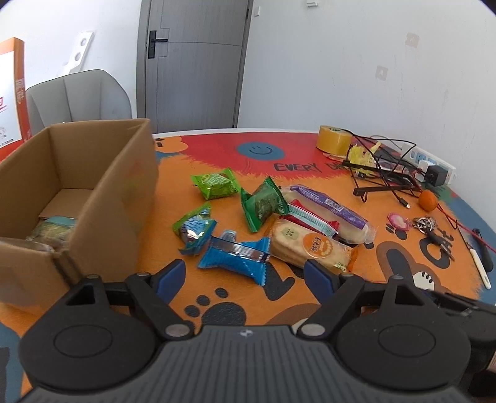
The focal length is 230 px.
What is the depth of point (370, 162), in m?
0.430
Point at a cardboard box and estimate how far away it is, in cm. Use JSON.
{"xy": [93, 172], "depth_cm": 25.3}
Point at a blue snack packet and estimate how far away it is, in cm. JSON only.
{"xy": [243, 258], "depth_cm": 19.3}
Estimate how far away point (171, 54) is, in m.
1.424
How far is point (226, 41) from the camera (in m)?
1.518
